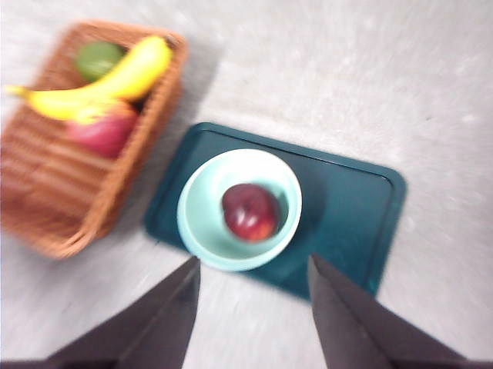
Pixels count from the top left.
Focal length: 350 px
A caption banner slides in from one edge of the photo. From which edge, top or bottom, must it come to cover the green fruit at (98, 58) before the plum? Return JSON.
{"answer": "top"}
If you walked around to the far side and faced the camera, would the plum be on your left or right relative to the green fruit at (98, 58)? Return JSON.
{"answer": "left"}
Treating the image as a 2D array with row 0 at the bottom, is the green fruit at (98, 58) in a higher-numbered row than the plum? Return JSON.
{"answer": "yes"}
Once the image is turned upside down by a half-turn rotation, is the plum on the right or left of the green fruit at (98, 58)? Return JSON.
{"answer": "left"}
